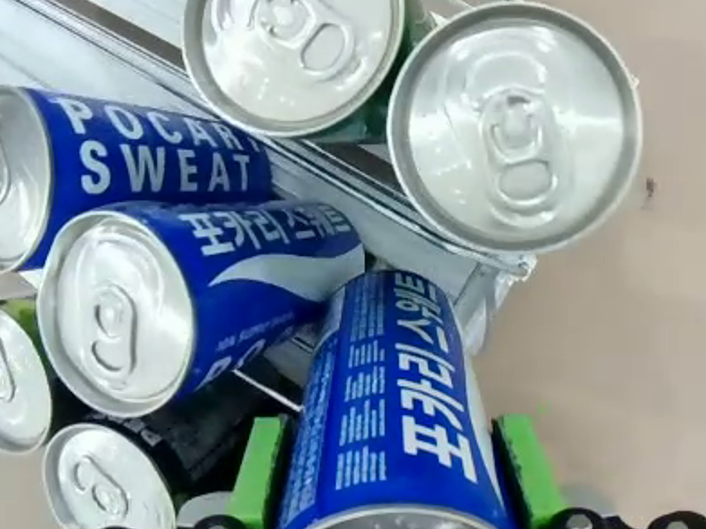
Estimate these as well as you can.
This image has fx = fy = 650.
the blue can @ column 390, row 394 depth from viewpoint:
13 cm
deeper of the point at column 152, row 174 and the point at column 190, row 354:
the point at column 152, row 174
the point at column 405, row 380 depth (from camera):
14 cm
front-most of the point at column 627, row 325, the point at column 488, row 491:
the point at column 488, row 491
